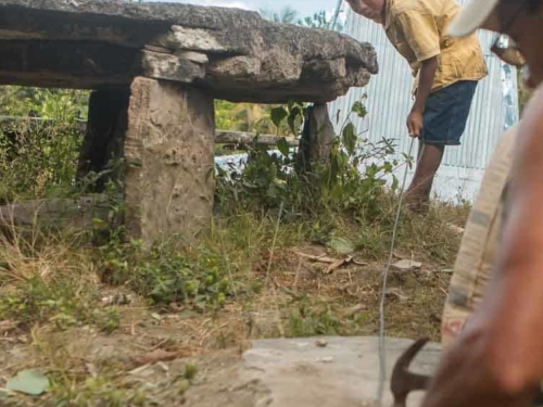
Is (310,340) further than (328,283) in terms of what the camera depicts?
No

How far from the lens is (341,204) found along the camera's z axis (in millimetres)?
5119

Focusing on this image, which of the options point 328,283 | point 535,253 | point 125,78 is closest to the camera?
point 535,253

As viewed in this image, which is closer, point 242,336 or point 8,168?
point 242,336

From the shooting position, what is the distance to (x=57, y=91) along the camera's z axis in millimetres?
9474

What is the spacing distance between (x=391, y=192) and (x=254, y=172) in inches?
34.9

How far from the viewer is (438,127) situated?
17.9ft

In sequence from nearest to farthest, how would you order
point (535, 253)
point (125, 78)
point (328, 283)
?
point (535, 253), point (328, 283), point (125, 78)

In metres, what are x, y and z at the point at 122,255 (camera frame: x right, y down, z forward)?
(-0.66, 0.23, 4.06)

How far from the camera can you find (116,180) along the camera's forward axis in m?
4.69

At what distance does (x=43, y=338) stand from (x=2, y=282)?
2.12 feet

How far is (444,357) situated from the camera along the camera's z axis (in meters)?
1.45

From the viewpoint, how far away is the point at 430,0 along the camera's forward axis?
17.0ft

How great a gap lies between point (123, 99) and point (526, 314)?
15.5 ft

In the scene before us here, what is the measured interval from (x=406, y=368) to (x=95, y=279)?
194 centimetres

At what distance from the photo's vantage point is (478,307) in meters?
1.41

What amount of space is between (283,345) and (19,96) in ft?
27.3

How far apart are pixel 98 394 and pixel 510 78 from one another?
6.57 metres

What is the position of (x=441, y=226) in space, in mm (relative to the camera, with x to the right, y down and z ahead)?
(964, 129, 5158)

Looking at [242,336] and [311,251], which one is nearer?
[242,336]

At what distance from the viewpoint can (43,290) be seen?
11.7 feet

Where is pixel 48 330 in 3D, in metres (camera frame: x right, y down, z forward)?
(-0.81, 0.46, 3.33)

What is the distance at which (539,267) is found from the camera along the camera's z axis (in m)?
1.33
